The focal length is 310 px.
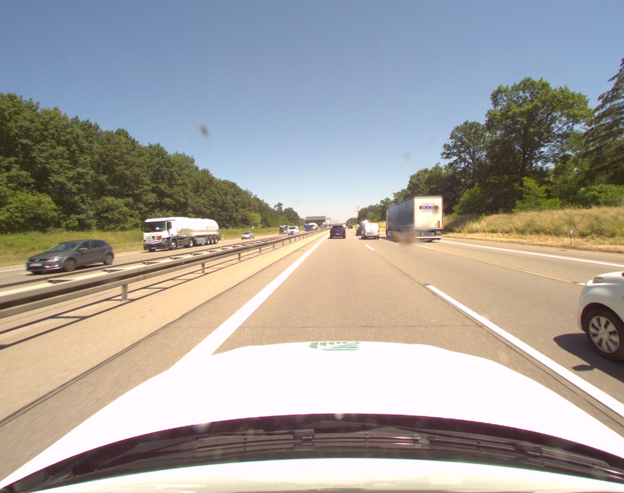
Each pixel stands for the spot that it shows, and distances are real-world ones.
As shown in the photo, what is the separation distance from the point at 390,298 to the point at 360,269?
4549 millimetres

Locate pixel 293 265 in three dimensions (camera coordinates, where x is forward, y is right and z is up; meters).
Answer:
(12.86, -0.70, -0.72)

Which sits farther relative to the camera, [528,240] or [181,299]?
[528,240]

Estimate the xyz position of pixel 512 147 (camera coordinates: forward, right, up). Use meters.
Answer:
(36.78, 25.02, 12.12)

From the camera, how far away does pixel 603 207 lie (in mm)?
19955

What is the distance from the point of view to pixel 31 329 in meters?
5.40

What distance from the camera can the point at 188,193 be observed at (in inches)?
3015

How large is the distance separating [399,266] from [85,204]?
57.8 m

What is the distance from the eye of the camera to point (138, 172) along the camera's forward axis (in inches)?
2227

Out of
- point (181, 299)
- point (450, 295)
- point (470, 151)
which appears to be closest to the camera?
point (450, 295)

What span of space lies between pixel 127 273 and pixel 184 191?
7551 cm

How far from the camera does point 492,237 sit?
93.9 ft

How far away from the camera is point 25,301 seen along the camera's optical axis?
4668 millimetres

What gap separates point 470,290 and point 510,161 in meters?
36.7

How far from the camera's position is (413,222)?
87.9ft

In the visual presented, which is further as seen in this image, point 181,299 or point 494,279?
point 494,279

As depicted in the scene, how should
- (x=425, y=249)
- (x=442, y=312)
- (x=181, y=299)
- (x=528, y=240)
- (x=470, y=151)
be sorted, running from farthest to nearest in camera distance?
(x=470, y=151), (x=528, y=240), (x=425, y=249), (x=181, y=299), (x=442, y=312)

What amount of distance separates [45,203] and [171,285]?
41.4 metres

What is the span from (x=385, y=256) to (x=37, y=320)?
42.3 feet

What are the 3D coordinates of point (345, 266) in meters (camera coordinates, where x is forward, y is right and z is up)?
(12.04, 1.34, -0.74)

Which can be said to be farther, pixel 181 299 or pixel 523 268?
pixel 523 268

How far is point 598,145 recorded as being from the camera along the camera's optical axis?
24883 millimetres

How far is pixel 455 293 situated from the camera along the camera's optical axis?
6.87 m
